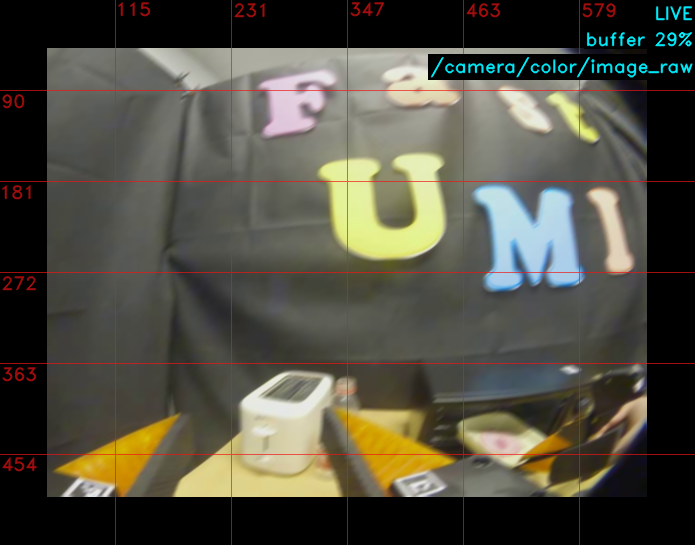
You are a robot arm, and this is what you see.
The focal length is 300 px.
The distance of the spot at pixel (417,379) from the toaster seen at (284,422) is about 32.6 cm.
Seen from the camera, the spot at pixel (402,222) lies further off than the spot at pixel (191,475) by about 43.6 cm.
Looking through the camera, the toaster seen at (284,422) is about 42.1 cm away.
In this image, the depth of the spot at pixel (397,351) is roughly 76.7 cm.
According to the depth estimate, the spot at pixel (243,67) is 201.0 cm from the camera.
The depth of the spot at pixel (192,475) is 38.0 cm.
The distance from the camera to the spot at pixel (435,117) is 85.8 cm.
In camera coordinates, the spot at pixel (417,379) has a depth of 61.6 cm.
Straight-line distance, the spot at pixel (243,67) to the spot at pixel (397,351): 291.8 cm.
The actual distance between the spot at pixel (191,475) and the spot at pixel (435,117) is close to 131.5 cm.
